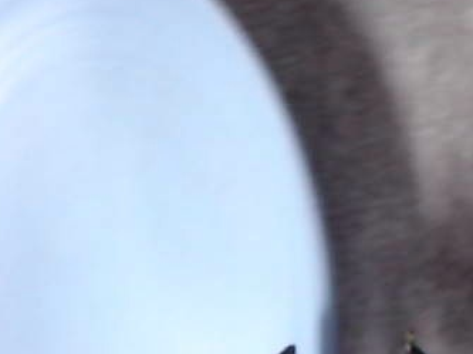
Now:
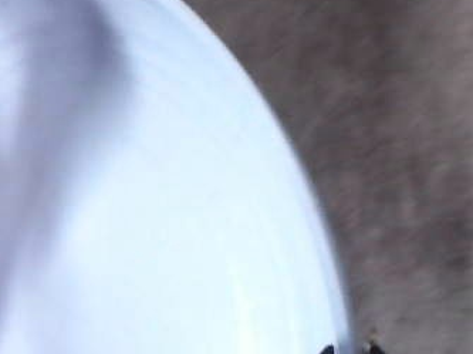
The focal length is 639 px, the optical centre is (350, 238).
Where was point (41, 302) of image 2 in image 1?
out of view
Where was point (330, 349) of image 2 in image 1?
on the gripper
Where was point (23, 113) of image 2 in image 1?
out of view
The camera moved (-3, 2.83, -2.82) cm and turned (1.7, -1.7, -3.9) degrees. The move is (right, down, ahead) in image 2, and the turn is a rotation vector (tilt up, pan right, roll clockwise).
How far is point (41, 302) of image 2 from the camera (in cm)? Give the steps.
In image 1: out of view, so can't triangulate
Depth ≈ 19.2 cm
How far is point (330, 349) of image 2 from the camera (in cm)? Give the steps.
In image 1: it moves with the camera, so can't triangulate
Depth ≈ 12.7 cm
